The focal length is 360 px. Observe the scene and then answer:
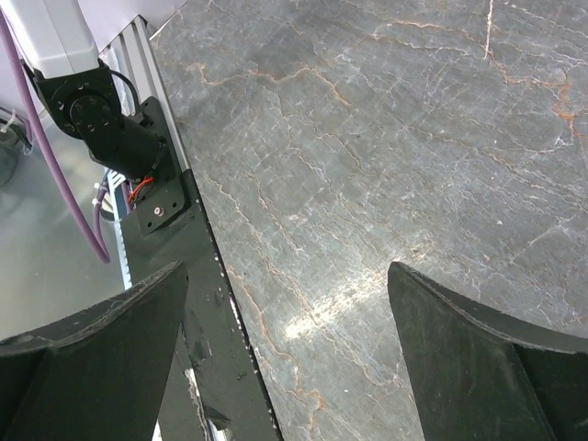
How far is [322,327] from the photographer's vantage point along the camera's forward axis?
0.286 m

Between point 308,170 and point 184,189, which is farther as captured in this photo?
point 184,189

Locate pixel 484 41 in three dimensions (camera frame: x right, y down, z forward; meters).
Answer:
(0.158, -0.147, 0.292)

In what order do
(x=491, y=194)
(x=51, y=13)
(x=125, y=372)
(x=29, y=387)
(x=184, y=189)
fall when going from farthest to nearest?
(x=184, y=189)
(x=51, y=13)
(x=491, y=194)
(x=125, y=372)
(x=29, y=387)

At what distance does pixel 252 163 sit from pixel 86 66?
17.3 centimetres

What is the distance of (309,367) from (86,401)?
0.741 feet

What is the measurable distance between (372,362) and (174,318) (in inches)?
6.94

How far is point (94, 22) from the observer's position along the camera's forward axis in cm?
58.5

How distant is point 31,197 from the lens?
1.914ft

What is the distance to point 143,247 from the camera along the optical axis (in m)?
0.410

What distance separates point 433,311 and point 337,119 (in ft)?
0.871

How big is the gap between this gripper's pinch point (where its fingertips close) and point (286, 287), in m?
0.167

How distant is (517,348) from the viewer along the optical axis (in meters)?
0.066

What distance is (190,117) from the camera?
0.447 meters

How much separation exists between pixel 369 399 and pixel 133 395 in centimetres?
20.0

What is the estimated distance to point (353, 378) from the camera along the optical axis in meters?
0.263

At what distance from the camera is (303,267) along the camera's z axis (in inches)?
12.19

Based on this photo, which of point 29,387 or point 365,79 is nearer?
point 29,387

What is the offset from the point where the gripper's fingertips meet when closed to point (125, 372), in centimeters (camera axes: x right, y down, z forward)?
(-4.2, 1.9, -5.5)

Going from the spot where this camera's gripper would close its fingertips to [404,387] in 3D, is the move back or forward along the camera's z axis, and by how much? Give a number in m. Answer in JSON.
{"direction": "forward", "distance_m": 0.096}

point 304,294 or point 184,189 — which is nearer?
point 304,294

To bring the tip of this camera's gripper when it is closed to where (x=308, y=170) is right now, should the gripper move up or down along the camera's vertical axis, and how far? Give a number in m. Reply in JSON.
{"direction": "up", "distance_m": 0.068}

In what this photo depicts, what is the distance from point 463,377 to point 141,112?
0.492m

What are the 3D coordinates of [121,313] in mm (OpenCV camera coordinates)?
(-45, 24, 94)

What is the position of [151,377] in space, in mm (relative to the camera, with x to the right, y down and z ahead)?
(-44, 49, 111)

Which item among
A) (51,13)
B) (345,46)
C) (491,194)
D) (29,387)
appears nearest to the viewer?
(29,387)

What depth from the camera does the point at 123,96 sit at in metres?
0.534
